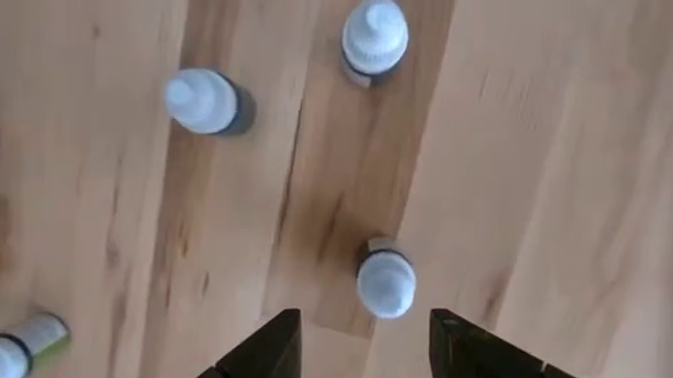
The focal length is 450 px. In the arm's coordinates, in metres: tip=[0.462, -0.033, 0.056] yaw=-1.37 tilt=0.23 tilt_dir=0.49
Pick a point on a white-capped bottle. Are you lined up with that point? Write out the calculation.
White-capped bottle: pixel (388, 280)
Going straight down, the gripper lands at: (369, 309)
Gap right in the picture: about 0.006 m
Gap up in the picture: about 0.007 m
Picture right, in the arm's axes = (cos(yaw), sin(yaw)) = (cos(-1.37), sin(-1.37)) = (0.199, -0.980)
Picture up, in the arm's axes = (-sin(yaw), cos(yaw)) = (0.980, 0.199)
Move = gap right * picture right + gap up * picture up = 0.006 * (0.199, -0.980) + 0.007 * (0.980, 0.199) = (0.008, -0.004) m
Target = tip + move = (0.462, -0.033) + (0.008, -0.004) = (0.470, -0.037) m
Distance to move = sqrt(0.008^2 + (-0.004)^2) = 0.009 m
Lined up (within 0.02 m)? 0.009 < 0.02, so yes
